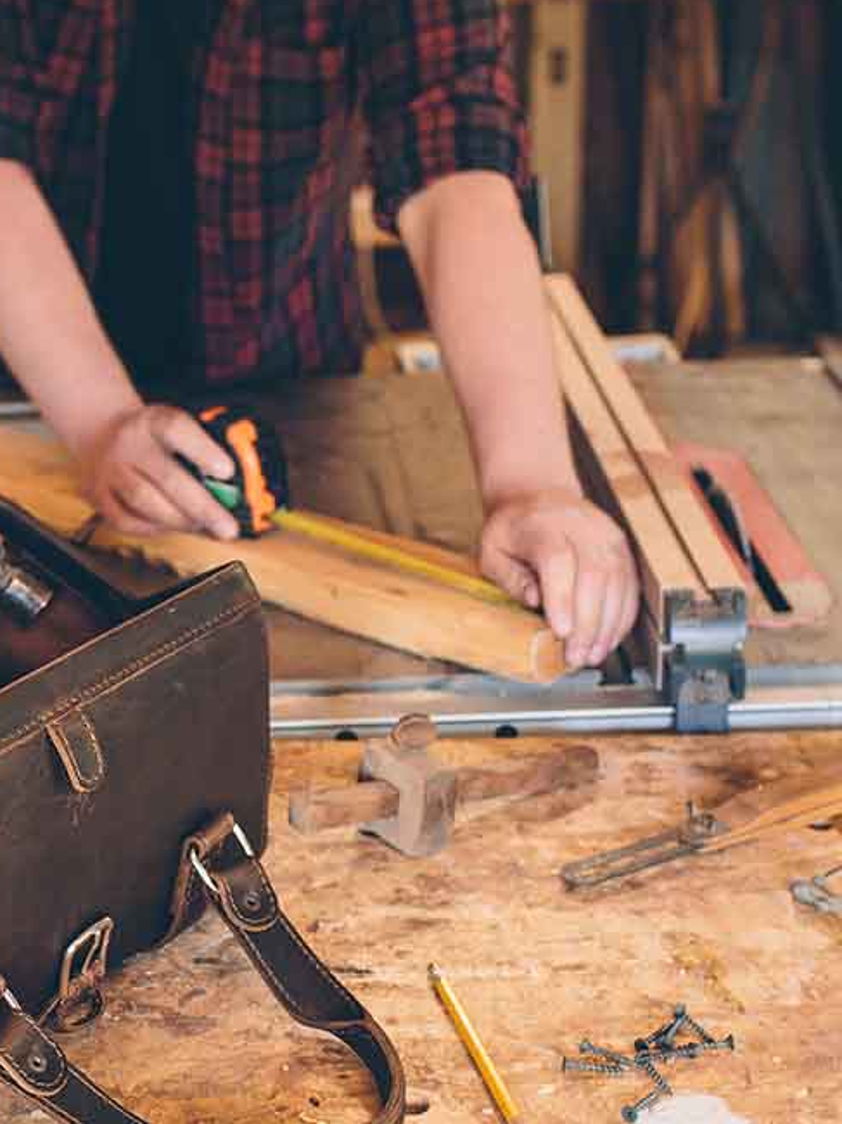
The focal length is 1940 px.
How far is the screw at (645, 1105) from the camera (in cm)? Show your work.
Opposite edges: (629, 1123), (666, 1091)
Physical size ~ 2.7 cm
Size in pixels = sqrt((666 - 629)**2 + (1123 - 1091)**2) = 49 px
Depth = focal length * physical size / size in pixels = 1940 * 2.7 / 49 = 106.9 cm
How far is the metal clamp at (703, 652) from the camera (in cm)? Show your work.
Opposite edges: (703, 595), (703, 733)
Physical size ~ 10.5 cm
Size in pixels = 733 - 595 = 138 px
Depth = focal length * physical size / size in pixels = 1940 * 10.5 / 138 = 147.6 cm
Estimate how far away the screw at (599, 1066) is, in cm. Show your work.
Opposite edges: (562, 1065), (629, 1065)
Physical size ~ 3.9 cm
Size in pixels = 629 - 562 = 67 px
Depth = focal length * physical size / size in pixels = 1940 * 3.9 / 67 = 112.9 cm
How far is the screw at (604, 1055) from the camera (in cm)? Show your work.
Opposite edges: (577, 1049), (630, 1066)
Physical size ~ 3.2 cm
Size in pixels = sqrt((630 - 577)**2 + (1066 - 1049)**2) = 56 px
Depth = focal length * physical size / size in pixels = 1940 * 3.2 / 56 = 110.9 cm
